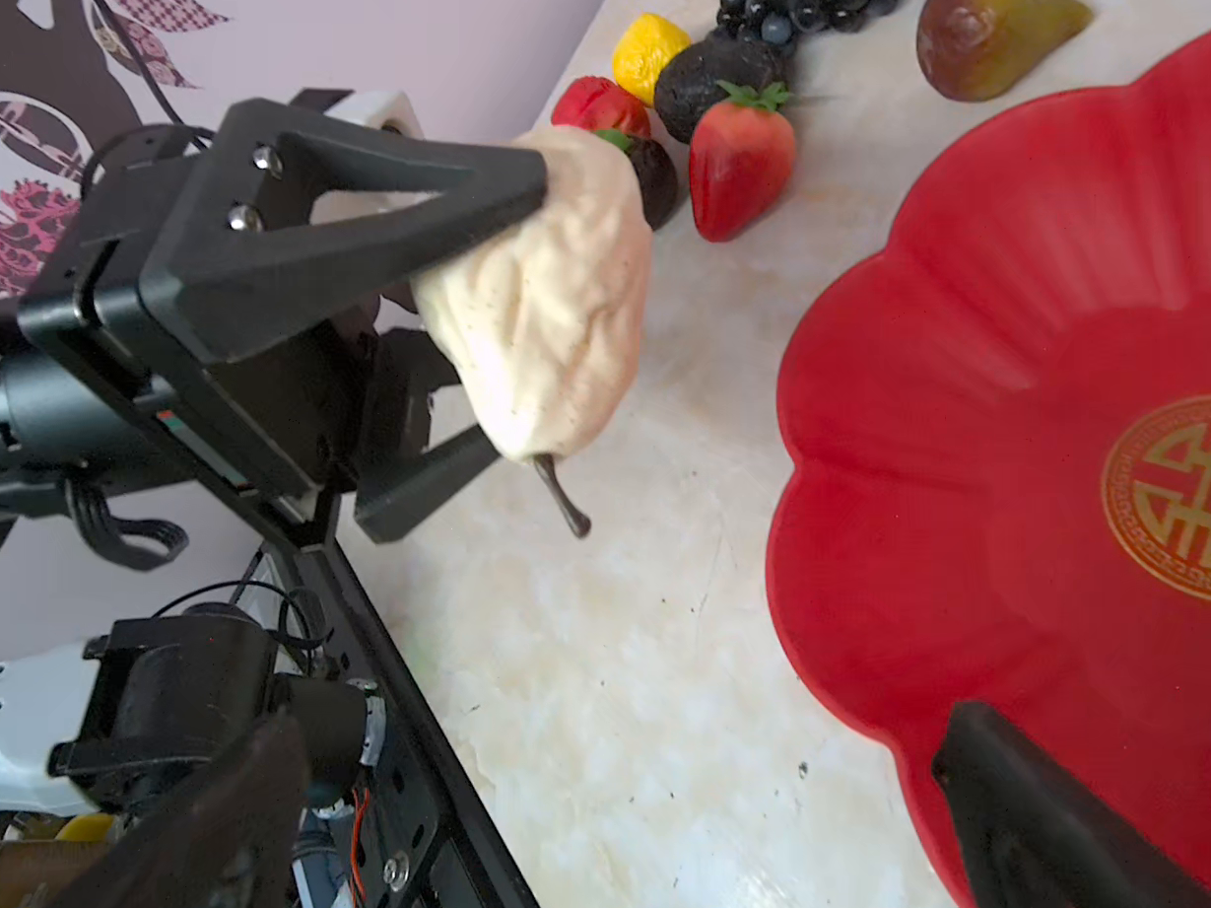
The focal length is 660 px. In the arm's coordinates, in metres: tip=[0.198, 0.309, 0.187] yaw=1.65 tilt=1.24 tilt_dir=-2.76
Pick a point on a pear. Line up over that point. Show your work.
Pear: pixel (992, 22)
Where the gripper would land: (940, 833)
Offset right in the image ≈ 0.098 m
Offset up in the image ≈ 0.264 m
Image right, in the arm's axes = (cos(yaw), sin(yaw)) = (cos(1.65), sin(1.65)) = (-0.079, 0.997)
Image up, in the arm's axes = (-sin(yaw), cos(yaw)) = (-0.997, -0.079)
Move = offset right × image right + offset up × image up = 0.098 × (-0.079, 0.997) + 0.264 × (-0.997, -0.079) = (-0.271, 0.077) m
New position = tip + move = (0.198, 0.309) + (-0.271, 0.077) = (-0.073, 0.386) m
Distance to move = √((-0.271)² + 0.077²) = 0.282 m
Lined up to begin with (within 0.02 m)? 0.282 ≥ 0.02, so no
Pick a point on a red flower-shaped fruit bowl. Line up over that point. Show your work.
Red flower-shaped fruit bowl: pixel (1189, 396)
Where the gripper would land: (940, 833)
Offset right in the image ≈ 0.095 m
Offset up in the image ≈ 0.109 m
Image right, in the arm's axes = (cos(yaw), sin(yaw)) = (cos(1.65), sin(1.65)) = (-0.079, 0.997)
Image up, in the arm's axes = (-sin(yaw), cos(yaw)) = (-0.997, -0.079)
Move = offset right × image right + offset up × image up = 0.095 × (-0.079, 0.997) + 0.109 × (-0.997, -0.079) = (-0.116, 0.086) m
New position = tip + move = (0.198, 0.309) + (-0.116, 0.086) = (0.082, 0.395) m
Distance to move = √((-0.116)² + 0.086²) = 0.144 m
Lined up to begin with (within 0.02 m)? 0.144 ≥ 0.02, so no
